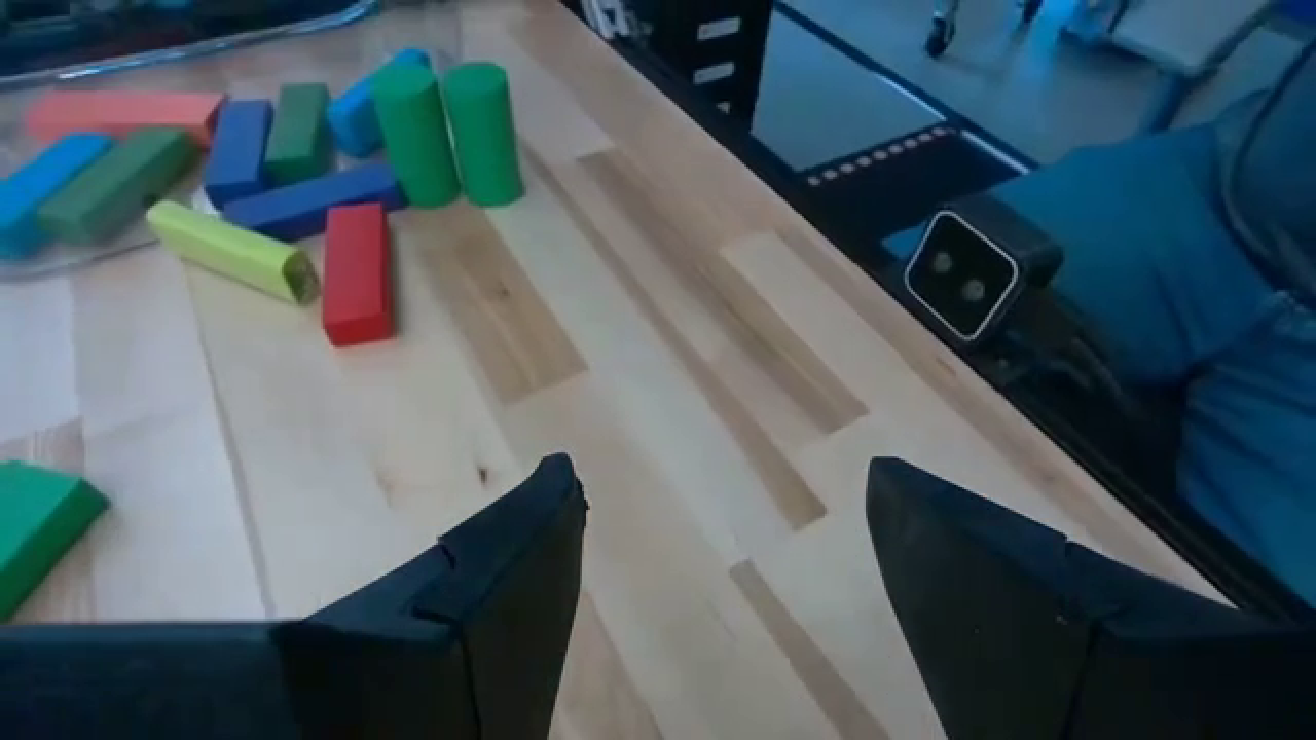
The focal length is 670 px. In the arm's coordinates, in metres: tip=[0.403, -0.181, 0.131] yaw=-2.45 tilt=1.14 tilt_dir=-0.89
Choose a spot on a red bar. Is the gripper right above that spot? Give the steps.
Red bar: at (358, 270)
Going straight down, the gripper lands at: (697, 725)
Gap right in the image ≈ -0.138 m
Gap up in the image ≈ 0.167 m
Image right, in the arm's axes = (cos(yaw), sin(yaw)) = (cos(-2.45), sin(-2.45)) = (-0.770, -0.638)
Image up, in the arm's axes = (-sin(yaw), cos(yaw)) = (0.638, -0.770)
Move = gap right × image right + gap up × image up = -0.138 × (-0.770, -0.638) + 0.167 × (0.638, -0.770) = (0.213, -0.041) m
New position = tip + move = (0.403, -0.181) + (0.213, -0.041) = (0.616, -0.222) m
Length of the move = √(0.213² + (-0.041)²) = 0.217 m
Lined up (within 0.02 m)? 0.217 ≥ 0.02, so no
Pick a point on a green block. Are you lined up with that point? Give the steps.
Green block: at (107, 196)
Going straight down, the gripper lands at: (697, 725)
Gap right in the image ≈ -0.262 m
Gap up in the image ≈ 0.207 m
Image right, in the arm's axes = (cos(yaw), sin(yaw)) = (cos(-2.45), sin(-2.45)) = (-0.770, -0.638)
Image up, in the arm's axes = (-sin(yaw), cos(yaw)) = (0.638, -0.770)
Move = gap right × image right + gap up × image up = -0.262 × (-0.770, -0.638) + 0.207 × (0.638, -0.770) = (0.334, 0.008) m
New position = tip + move = (0.403, -0.181) + (0.334, 0.008) = (0.737, -0.173) m
Length of the move = √(0.334² + 0.008²) = 0.334 m
Lined up (within 0.02 m)? 0.334 ≥ 0.02, so no
